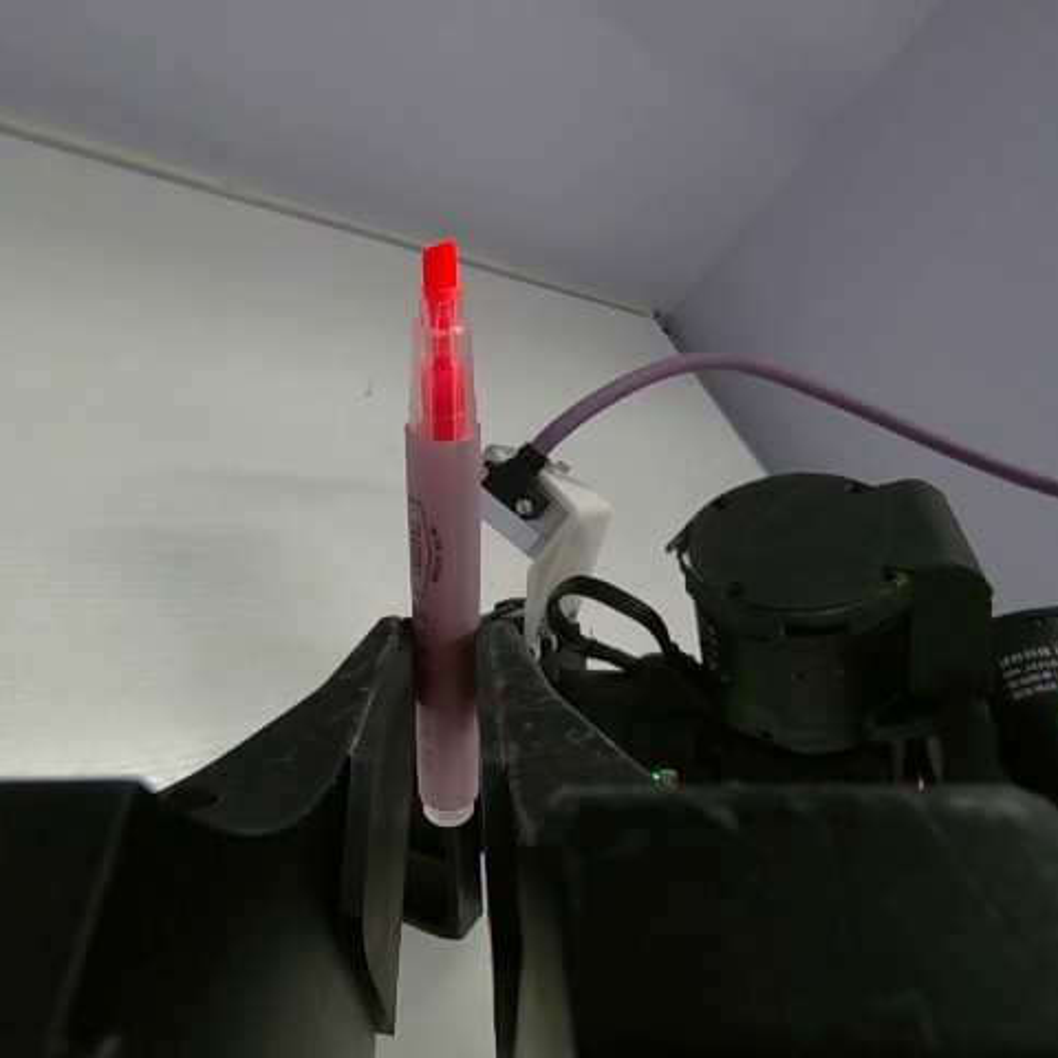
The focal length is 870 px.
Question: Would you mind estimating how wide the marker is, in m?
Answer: about 0.010m

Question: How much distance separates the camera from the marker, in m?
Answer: about 0.121m

